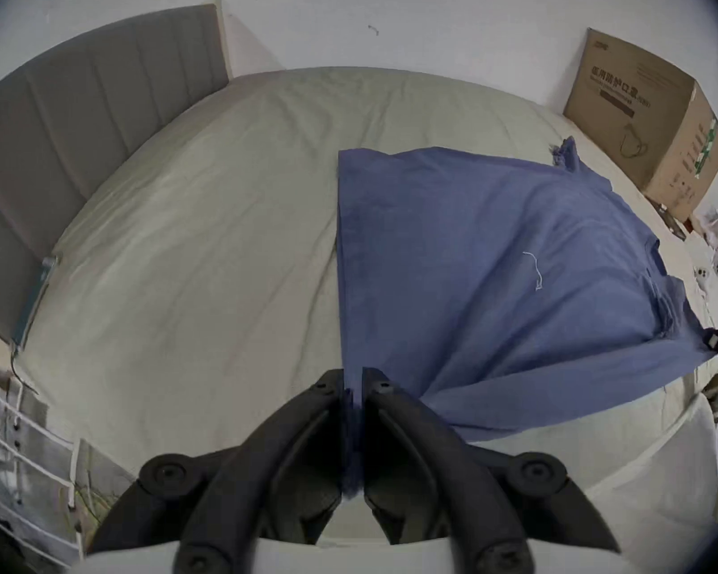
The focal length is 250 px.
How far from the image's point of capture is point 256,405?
160 mm

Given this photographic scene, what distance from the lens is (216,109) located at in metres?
0.474

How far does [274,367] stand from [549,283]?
0.846 ft

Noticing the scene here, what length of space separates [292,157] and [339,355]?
0.285 metres

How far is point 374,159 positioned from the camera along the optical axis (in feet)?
1.025

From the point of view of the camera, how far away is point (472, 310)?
0.190 m

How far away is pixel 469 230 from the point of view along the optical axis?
0.785 ft

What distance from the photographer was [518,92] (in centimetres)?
72.6

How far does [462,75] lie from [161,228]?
111.8cm

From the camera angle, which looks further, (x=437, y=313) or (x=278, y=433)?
(x=437, y=313)

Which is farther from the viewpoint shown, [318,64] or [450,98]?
[318,64]

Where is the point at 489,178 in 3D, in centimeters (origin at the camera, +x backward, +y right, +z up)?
(-28.7, 17.4, 14.0)

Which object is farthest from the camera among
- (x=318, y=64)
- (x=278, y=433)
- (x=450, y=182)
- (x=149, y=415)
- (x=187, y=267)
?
(x=318, y=64)

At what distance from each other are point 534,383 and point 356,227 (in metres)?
0.208

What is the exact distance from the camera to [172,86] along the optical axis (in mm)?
424

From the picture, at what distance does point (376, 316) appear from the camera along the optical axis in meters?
0.193

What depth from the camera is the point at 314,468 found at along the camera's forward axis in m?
0.067

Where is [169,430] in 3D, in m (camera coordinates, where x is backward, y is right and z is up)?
(-0.139, -0.143, -0.114)

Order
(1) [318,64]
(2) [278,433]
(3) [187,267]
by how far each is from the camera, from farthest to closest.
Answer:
(1) [318,64], (3) [187,267], (2) [278,433]

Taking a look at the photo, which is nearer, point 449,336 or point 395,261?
point 449,336

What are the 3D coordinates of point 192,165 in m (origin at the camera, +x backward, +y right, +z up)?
(-0.319, -0.268, 0.191)

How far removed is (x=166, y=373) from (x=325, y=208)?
224 millimetres

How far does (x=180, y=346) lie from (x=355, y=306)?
0.500 ft
